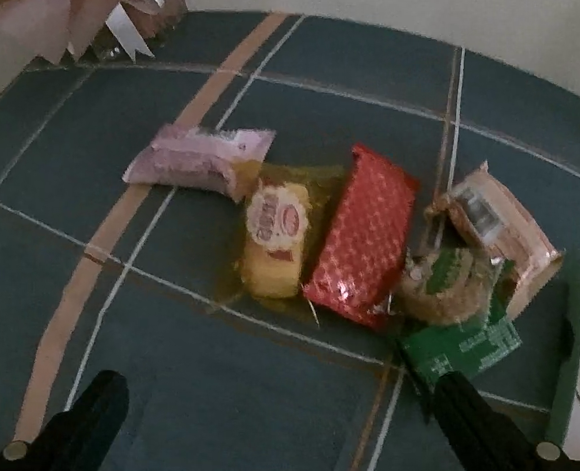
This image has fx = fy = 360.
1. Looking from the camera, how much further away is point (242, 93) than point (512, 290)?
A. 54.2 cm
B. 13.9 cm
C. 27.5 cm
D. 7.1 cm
B
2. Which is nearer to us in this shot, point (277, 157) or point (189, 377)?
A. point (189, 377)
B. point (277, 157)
A
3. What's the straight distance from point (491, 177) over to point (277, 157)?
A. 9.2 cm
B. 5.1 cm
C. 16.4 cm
C
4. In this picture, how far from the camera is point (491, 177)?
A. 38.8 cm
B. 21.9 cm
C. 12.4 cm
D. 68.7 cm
B
